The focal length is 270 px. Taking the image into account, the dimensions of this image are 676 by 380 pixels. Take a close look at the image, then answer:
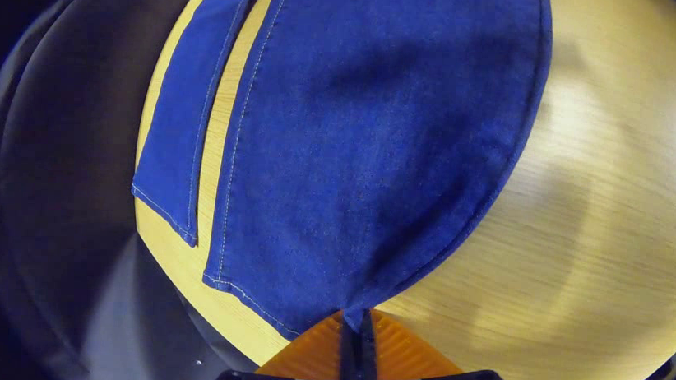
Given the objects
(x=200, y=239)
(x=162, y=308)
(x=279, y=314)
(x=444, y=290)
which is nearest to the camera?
(x=444, y=290)

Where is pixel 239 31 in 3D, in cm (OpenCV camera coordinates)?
(-9.7, -16.8, 19.3)

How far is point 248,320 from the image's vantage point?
0.217m

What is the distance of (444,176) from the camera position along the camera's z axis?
0.106 meters

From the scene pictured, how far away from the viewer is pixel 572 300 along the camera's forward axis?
74 mm

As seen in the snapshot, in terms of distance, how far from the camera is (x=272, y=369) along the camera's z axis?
0.071 m

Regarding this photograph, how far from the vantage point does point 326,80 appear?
0.443 feet

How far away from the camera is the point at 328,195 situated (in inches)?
5.55

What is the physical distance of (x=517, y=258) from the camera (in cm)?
9.2

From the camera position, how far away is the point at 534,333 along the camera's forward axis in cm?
8.4

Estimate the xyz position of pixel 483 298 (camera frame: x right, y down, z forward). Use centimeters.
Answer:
(6.8, 5.8, 10.0)

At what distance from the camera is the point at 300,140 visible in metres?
0.150

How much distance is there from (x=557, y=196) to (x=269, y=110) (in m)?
0.170

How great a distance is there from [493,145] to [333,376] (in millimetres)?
115

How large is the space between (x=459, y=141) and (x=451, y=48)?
0.050 meters

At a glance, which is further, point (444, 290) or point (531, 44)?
point (444, 290)

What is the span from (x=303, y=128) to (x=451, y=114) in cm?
8.4

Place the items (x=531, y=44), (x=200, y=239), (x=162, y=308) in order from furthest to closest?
(x=162, y=308) > (x=200, y=239) > (x=531, y=44)

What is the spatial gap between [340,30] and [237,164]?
0.126 m

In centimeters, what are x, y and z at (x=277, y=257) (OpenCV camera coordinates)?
(-4.1, 5.1, 16.9)

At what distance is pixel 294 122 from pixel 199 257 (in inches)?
8.50

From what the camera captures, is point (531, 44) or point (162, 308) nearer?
point (531, 44)
